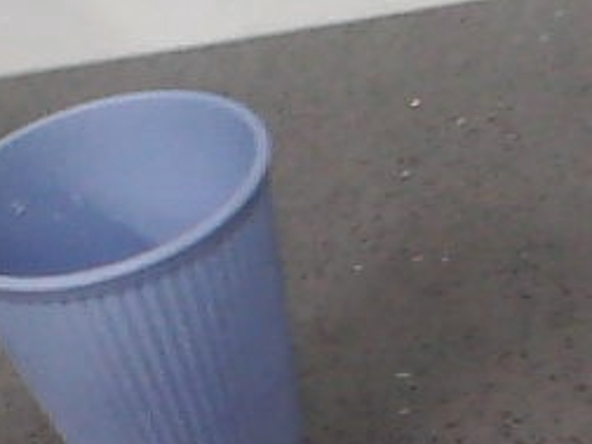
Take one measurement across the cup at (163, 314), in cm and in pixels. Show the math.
Actual size ≈ 6.9 cm
Opposite edges: (39, 401), (276, 236)
Apparent size = √((276 − 39)² + (401 − 236)²) = 289 px
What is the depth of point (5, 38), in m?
0.59
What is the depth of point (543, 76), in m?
0.47
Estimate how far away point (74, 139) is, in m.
0.30
